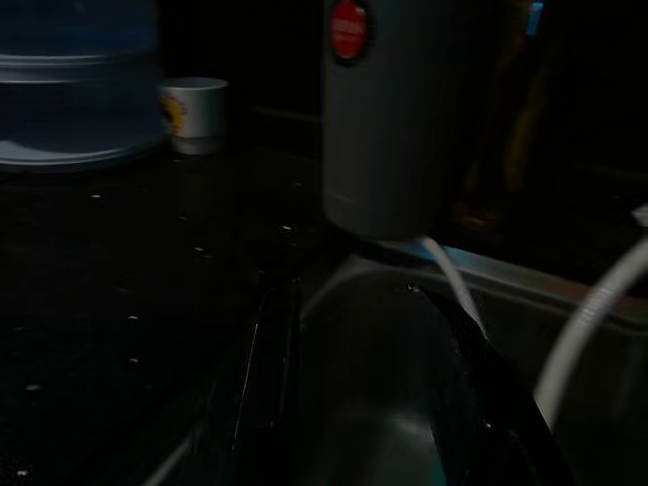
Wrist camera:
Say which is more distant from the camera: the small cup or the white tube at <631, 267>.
the small cup

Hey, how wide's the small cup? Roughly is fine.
0.07m

